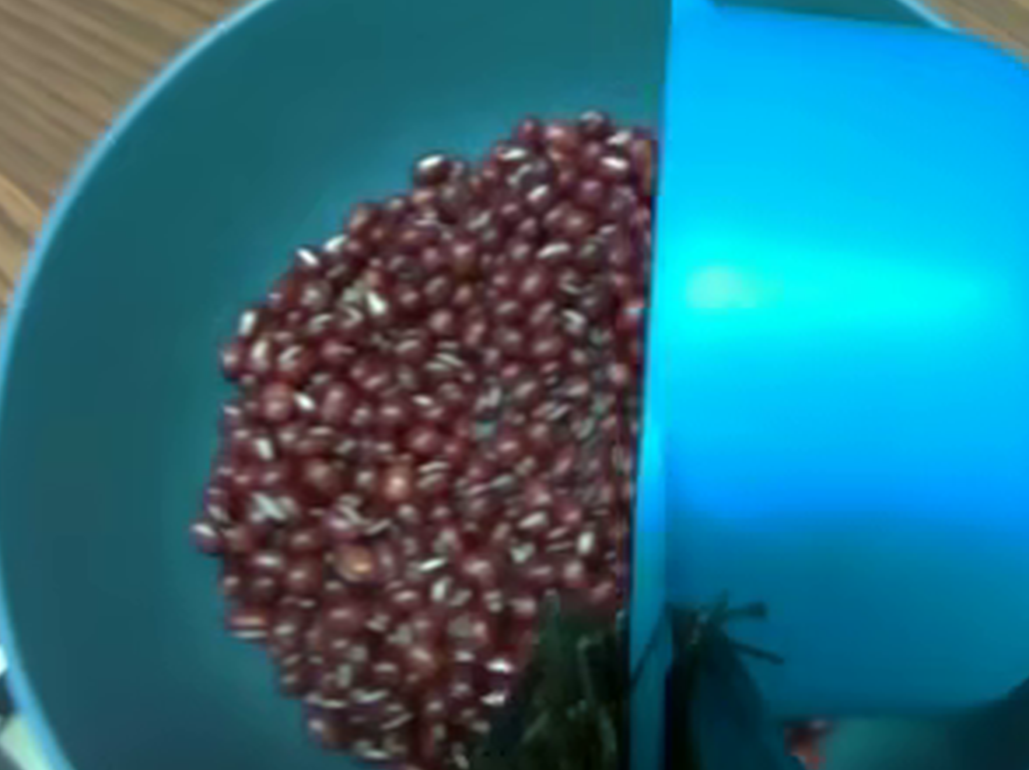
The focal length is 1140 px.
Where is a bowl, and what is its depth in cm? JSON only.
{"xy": [474, 22], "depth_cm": 21.3}
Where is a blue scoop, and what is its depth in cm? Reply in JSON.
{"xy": [887, 383], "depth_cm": 9.5}
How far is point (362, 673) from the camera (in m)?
0.193
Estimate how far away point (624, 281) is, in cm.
22.2
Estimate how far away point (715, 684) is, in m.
0.077
